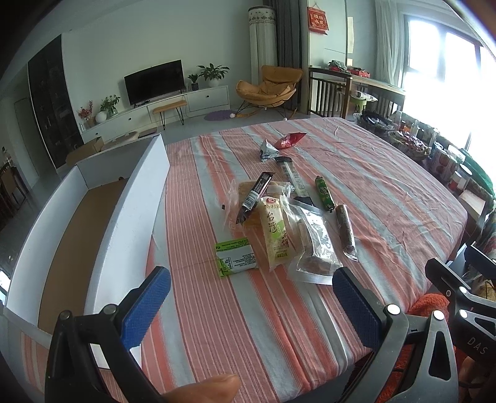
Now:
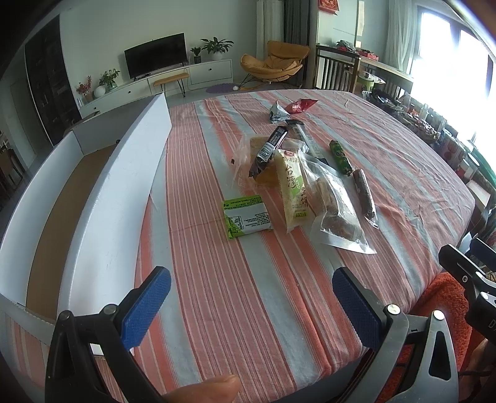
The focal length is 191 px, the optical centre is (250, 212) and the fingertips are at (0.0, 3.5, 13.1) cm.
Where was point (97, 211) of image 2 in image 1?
[109, 256]
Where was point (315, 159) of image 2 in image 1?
[297, 201]
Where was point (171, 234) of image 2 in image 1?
[172, 272]
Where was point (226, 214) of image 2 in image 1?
[218, 256]
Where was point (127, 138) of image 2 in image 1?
[130, 185]
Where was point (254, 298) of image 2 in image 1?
[242, 326]
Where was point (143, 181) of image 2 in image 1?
[145, 222]
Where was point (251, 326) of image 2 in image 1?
[239, 349]
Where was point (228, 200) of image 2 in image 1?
[219, 243]
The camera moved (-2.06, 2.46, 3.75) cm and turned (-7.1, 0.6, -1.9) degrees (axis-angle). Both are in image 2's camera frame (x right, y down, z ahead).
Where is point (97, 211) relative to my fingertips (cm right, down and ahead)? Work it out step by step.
In image 1: (109, 256)
Lens distortion: too large to triangulate
Depth by eye ≈ 13.8 cm
Right of the camera ≈ -14.5 cm
Down from the camera ≈ -0.1 cm
From the fingertips = (right, down, depth) − fingertips = (-14.5, -0.1, 13.8) − (0.0, 3.5, 13.1) = (-14.5, -3.6, 0.7) cm
Would the fingertips close on that exact spot? no
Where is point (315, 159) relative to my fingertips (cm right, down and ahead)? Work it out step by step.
In image 1: (297, 201)
Lens distortion: too large to triangulate
Depth by eye ≈ 25.3 cm
Right of the camera ≈ 9.2 cm
Down from the camera ≈ -7.6 cm
From the fingertips = (right, down, depth) − fingertips = (9.2, -7.6, 25.3) − (0.0, 3.5, 13.1) = (9.2, -11.1, 12.2) cm
Would the fingertips close on that exact spot? no
